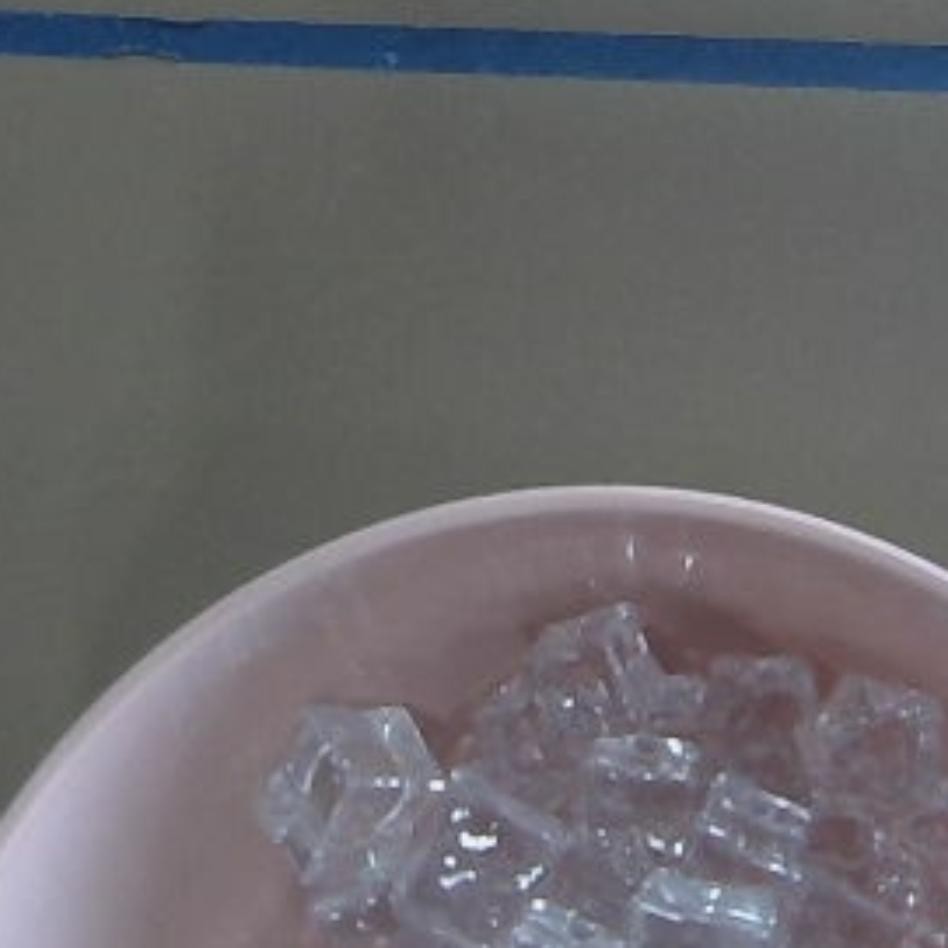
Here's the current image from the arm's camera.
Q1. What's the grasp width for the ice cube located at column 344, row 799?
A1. Around 3 centimetres.

